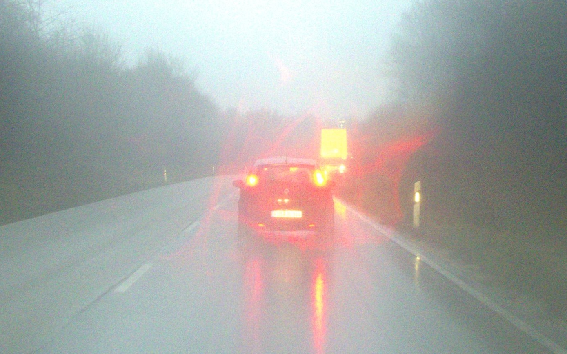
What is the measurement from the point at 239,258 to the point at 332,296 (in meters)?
1.65

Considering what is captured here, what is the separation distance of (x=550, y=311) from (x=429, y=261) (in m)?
14.4

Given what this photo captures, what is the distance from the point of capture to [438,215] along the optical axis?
29.1 metres

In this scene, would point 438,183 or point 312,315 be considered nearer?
point 312,315

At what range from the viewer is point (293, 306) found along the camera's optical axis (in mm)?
23127

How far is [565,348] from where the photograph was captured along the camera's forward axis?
36.3 feet

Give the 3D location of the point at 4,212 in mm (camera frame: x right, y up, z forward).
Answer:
(-5741, -721, 28786)

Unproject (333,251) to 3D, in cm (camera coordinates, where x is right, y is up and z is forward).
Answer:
(82, -122, 2295)

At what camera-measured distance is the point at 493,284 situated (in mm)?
16586

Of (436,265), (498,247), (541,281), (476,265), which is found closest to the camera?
(541,281)

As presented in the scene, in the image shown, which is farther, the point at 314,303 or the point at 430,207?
the point at 430,207

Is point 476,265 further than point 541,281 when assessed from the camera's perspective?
Yes

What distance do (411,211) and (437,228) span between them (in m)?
0.64

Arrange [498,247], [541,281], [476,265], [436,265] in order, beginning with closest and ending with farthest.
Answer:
[541,281], [476,265], [498,247], [436,265]

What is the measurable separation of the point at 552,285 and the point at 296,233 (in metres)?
7.36

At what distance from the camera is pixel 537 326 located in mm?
12376

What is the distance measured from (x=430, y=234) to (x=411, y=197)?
853 millimetres

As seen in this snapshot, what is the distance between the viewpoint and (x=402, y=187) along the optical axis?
2897 centimetres

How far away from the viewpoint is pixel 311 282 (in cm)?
2310

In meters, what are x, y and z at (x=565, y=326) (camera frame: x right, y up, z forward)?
(2.57, -1.35, 12.70)

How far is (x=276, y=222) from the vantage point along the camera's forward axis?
23096 mm

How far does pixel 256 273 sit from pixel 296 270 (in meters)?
0.65

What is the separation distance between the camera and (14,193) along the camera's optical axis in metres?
28.8
